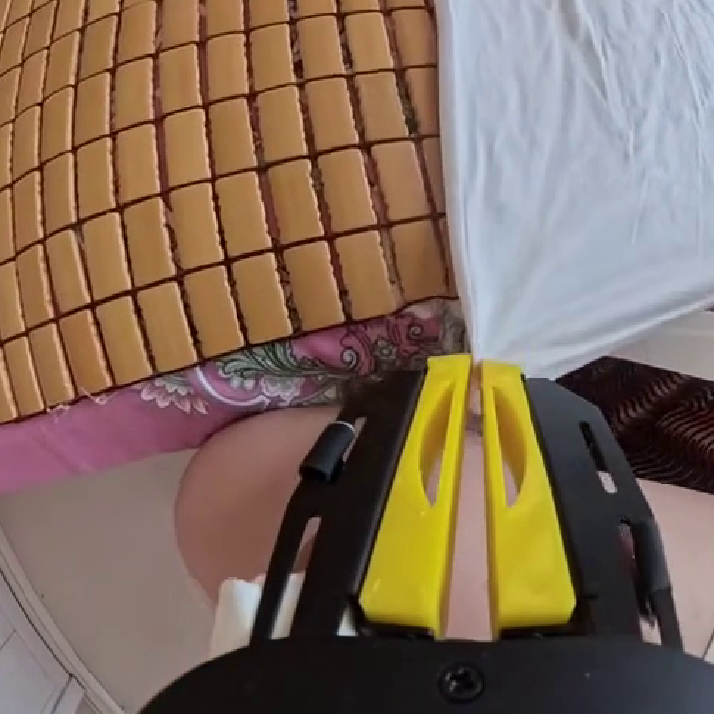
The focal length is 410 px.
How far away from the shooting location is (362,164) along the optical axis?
0.19 meters

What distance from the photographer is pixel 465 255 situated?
7.55 inches

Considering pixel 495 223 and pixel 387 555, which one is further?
pixel 495 223

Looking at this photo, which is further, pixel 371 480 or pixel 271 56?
pixel 271 56

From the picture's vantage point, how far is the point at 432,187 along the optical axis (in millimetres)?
196

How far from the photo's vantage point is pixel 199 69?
188mm

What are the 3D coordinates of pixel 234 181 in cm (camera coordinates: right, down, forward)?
(-6.3, -8.3, 19.4)

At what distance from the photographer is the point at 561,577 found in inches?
2.28

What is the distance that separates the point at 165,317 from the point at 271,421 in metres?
0.08

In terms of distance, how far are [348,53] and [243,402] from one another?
0.623ft

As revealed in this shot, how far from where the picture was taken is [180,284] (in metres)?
0.20

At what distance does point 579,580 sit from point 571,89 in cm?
25.2

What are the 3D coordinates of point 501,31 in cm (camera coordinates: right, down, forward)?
(7.0, -19.0, 18.7)

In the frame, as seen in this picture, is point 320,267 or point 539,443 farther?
point 320,267

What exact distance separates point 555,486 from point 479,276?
0.14 metres

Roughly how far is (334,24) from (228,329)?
16.8 centimetres

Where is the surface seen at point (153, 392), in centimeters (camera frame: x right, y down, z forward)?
(-10.8, 1.8, 21.2)

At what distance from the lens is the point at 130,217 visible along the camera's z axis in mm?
193

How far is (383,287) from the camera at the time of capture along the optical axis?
20.0 centimetres

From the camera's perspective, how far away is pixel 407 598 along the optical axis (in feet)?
0.20

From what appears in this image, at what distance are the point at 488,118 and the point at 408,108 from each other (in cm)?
4.3
